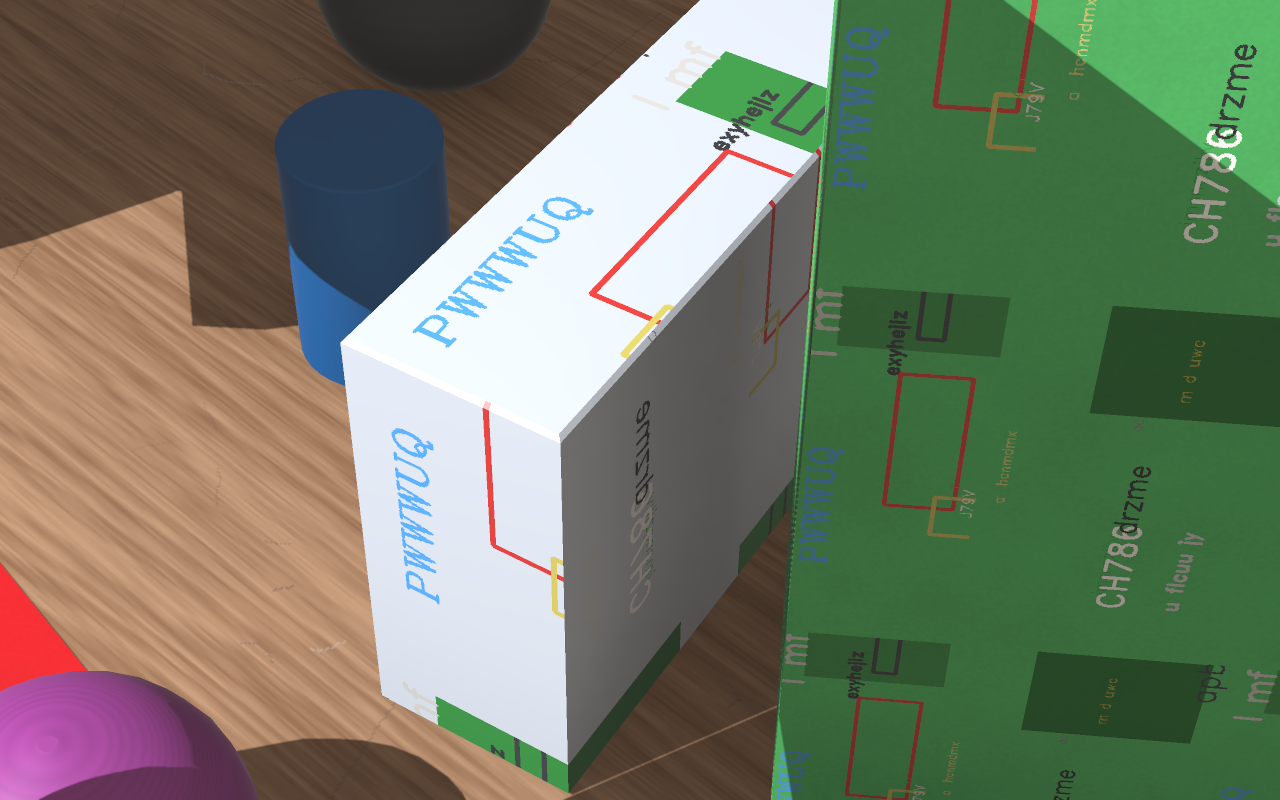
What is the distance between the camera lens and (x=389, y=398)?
34.2 centimetres

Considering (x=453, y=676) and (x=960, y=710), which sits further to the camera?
(x=453, y=676)

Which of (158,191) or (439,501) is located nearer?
(439,501)

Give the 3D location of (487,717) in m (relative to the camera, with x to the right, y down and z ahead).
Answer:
(-0.027, 0.056, 0.386)

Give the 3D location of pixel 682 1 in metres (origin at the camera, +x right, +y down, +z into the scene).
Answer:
(0.011, -0.101, 0.561)

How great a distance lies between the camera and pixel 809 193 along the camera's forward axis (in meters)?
0.377

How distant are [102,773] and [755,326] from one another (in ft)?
0.432

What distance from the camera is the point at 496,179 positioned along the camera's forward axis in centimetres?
50.9

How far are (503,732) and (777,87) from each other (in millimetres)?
123

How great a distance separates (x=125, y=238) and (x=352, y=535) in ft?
0.348

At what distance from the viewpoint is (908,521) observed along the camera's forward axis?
325 millimetres

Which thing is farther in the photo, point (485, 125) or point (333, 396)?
point (485, 125)

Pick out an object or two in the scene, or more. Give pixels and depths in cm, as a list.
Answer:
- box (596,393): 33.2 cm

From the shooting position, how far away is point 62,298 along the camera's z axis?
479mm

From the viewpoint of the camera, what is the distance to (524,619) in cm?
36.0

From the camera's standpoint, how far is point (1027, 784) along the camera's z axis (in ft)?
1.203

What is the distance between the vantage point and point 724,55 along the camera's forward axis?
393 mm
